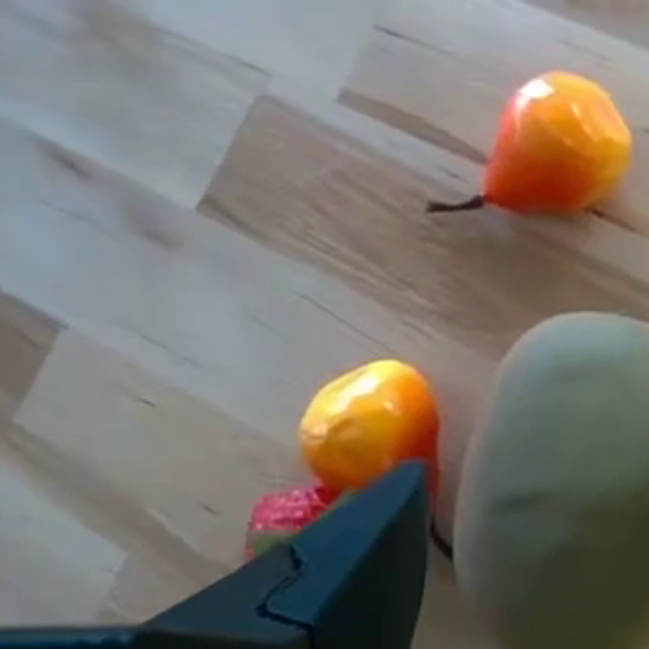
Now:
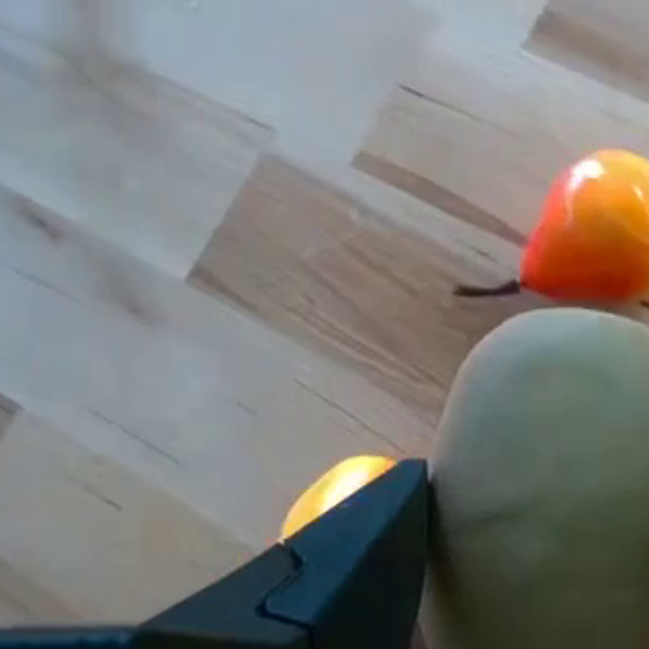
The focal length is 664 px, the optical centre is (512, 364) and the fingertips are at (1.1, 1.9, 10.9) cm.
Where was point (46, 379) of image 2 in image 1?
[85, 300]
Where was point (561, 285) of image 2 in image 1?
[519, 199]
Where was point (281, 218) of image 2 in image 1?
[277, 151]
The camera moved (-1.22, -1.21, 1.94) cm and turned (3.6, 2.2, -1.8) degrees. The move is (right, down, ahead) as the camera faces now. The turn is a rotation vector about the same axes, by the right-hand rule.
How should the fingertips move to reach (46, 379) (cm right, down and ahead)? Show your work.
Match in image 1: (85, 300)
Lens distortion: small
With the camera's turn undone = (85, 300) rotated by (-3.6, -2.2, 1.8) degrees = (52, 327)
Parallax in y = 327 - 379 = -52 px
Pixels from centre = 327 - 364 = -37 px
Depth = (focal length × move down - pixels from centre × move ahead) / parallax = (664 × (-1.21) - (-37) × 1.94) / (-52) = (-803.44 - (-71.78)) / (-52) = -731.66 / (-52) = 14.1 cm
Right of the camera = (x - centre x) × depth / focal length = (46 - 512) × 14.1 / 664 = -9.9 cm
Down from the camera = (y - centre y) × depth / focal length = (379 - 364) × 14.1 / 664 = 0.3 cm
Offset = (right, down, depth) - fingertips = (-9.9, 0.3, 14.1) - (1.1, 1.9, 10.9) = (-11.0, -1.6, 3.2) cm
Is that point where the fingertips would close? no
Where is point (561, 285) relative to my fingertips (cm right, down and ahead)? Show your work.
Match in image 1: (519, 199)
Lens distortion: small
With the camera's turn undone = (519, 199) rotated by (-3.6, -2.2, 1.8) degrees = (498, 243)
Parallax in x = 498 - 561 = -63 px
Pixels from centre = 498 - 512 = -14 px
Depth = (focal length × move right - pixels from centre × move ahead) / parallax = (664 × (-1.22) - (-14) × 1.94) / (-63) = (-810.08 - (-27.16)) / (-63) = -782.92 / (-63) = 12.4 cm
Right of the camera = (x - centre x) × depth / focal length = (561 - 512) × 12.4 / 664 = 0.9 cm
Down from the camera = (y - centre y) × depth / focal length = (285 - 364) × 12.4 / 664 = -1.5 cm
Offset = (right, down, depth) - fingertips = (0.9, -1.5, 12.4) - (1.1, 1.9, 10.9) = (-0.2, -3.4, 1.5) cm
Is that point where the fingertips would close? no
